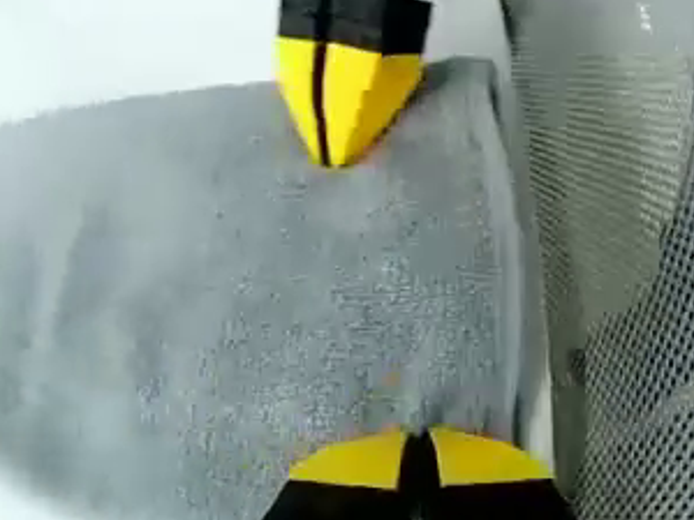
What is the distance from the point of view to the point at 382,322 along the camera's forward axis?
0.457 feet

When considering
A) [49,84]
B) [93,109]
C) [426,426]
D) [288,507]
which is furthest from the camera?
[49,84]

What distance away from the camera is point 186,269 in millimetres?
162

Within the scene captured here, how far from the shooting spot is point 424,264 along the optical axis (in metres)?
0.144

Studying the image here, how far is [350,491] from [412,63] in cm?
12.4

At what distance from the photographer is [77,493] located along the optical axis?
13.5 centimetres

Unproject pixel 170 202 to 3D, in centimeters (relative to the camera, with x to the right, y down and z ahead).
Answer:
(-6.8, -2.0, 17.7)

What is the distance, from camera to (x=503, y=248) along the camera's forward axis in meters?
0.139

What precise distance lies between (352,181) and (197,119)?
80mm

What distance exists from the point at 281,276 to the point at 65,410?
99mm

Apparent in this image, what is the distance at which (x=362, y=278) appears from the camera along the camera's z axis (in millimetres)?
147

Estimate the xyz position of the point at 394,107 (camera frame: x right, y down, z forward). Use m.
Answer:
(0.015, -0.049, 0.154)

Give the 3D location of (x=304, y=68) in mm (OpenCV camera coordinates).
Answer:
(-16, -64, 157)

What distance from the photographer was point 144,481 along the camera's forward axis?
13.4cm

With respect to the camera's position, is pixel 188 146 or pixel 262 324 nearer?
pixel 262 324

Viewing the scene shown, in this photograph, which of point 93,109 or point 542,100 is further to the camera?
point 93,109

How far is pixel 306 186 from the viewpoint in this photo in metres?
0.167

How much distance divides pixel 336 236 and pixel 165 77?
0.488 ft

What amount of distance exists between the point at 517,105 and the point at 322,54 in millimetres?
86

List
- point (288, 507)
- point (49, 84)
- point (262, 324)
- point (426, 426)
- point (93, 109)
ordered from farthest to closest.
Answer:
point (49, 84), point (93, 109), point (262, 324), point (426, 426), point (288, 507)

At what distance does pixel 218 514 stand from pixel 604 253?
0.143 metres

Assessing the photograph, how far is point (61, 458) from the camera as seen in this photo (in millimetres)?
142

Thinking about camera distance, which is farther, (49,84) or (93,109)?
(49,84)
